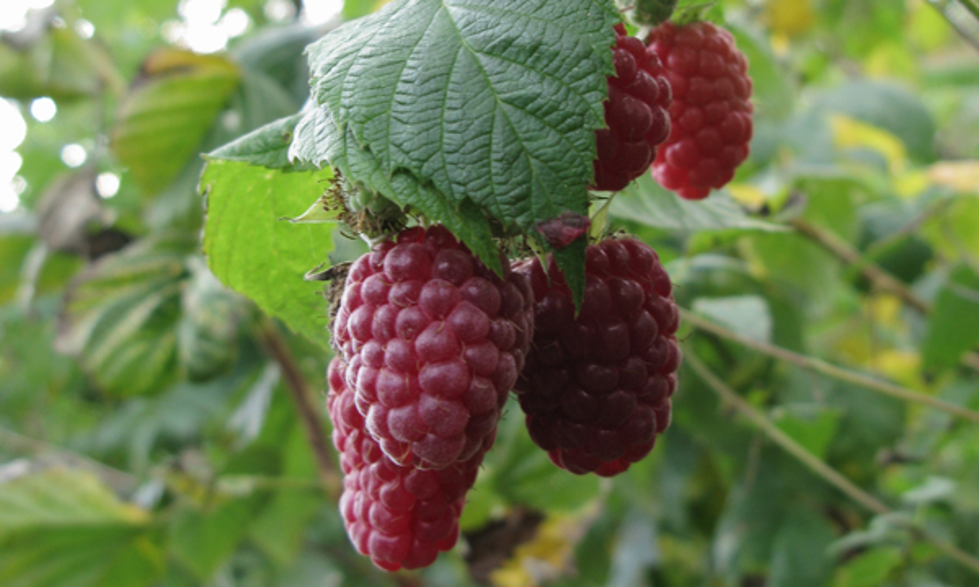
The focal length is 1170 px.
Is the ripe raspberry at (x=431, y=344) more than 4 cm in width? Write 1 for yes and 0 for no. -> 0
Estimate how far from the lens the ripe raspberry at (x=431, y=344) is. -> Around 12.1 cm
